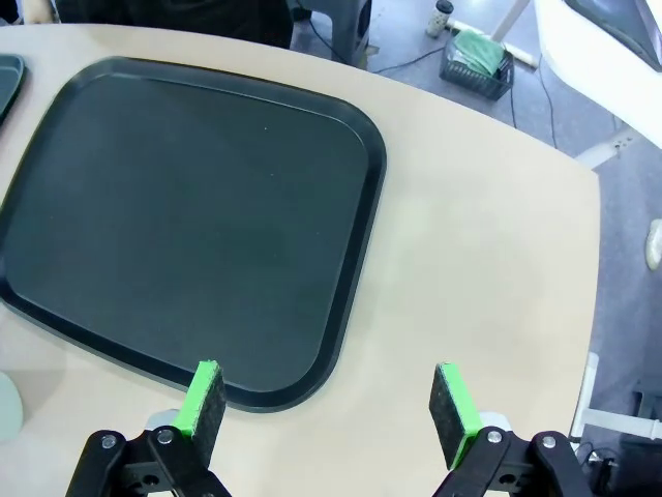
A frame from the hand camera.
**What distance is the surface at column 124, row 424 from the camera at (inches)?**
The depth is 9.8 inches.

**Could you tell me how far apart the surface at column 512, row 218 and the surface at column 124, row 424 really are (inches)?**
Best guess: 15.3 inches.

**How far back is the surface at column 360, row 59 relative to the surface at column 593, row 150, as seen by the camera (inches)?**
27.2 inches behind.

